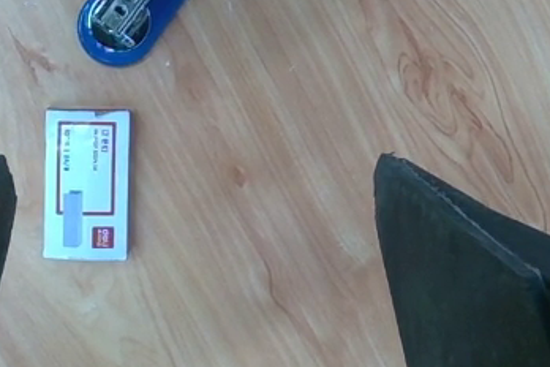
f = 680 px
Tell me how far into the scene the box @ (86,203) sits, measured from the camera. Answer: Maybe 311 millimetres.
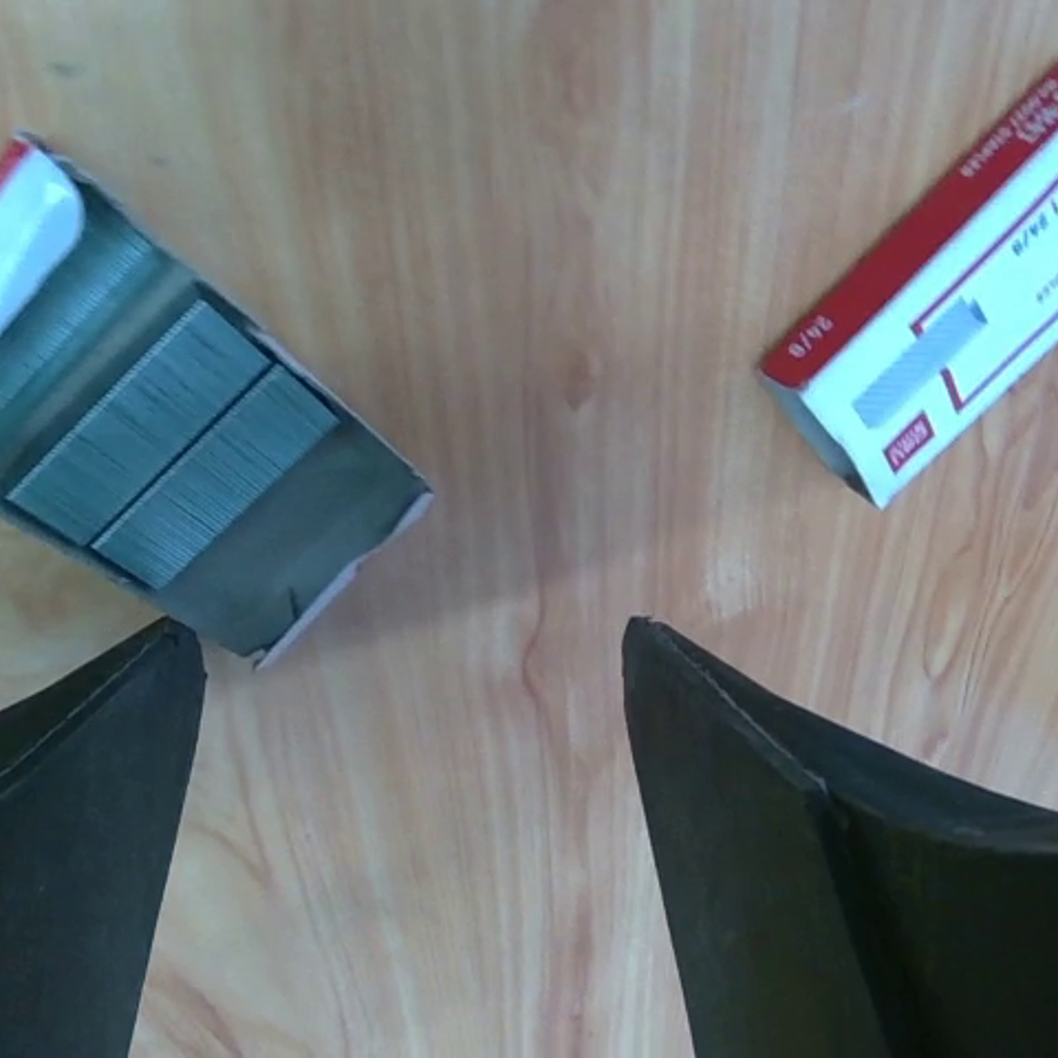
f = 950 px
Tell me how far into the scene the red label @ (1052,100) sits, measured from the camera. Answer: Maybe 149 millimetres.
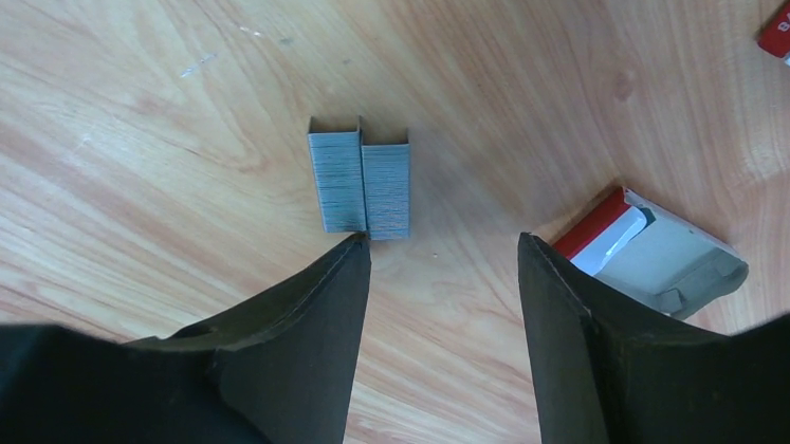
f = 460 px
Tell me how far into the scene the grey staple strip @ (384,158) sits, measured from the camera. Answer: Maybe 122 millimetres.
